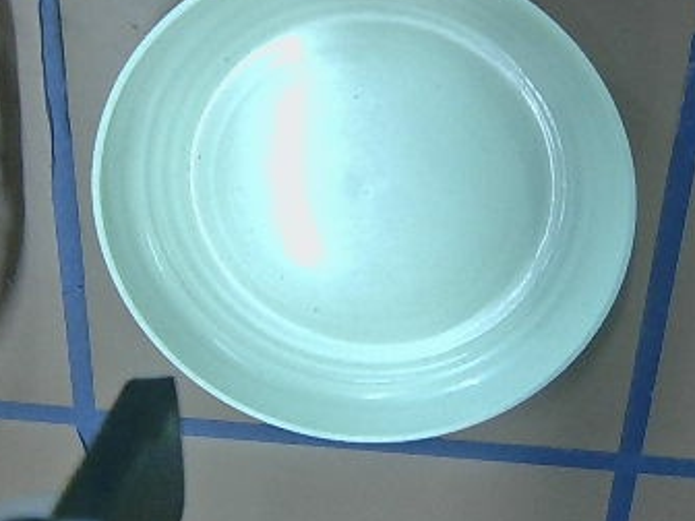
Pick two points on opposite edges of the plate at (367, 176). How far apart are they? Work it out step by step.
True span ≈ 19.5 cm
Edge pixels: (94, 193), (633, 193)
Span in pixels = 633 − 94 = 539 px
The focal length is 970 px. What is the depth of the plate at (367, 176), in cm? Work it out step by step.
Depth = focal length × true span / span in pixels = 970 × 19.5 / 539 = 35.1 cm
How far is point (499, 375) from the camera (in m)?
0.38
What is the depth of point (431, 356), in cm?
38.7
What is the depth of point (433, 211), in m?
0.37
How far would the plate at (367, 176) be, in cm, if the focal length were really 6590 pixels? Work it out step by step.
Depth = focal length × true span / span in pixels = 6590 × 19.5 / 539 = 238.4 cm
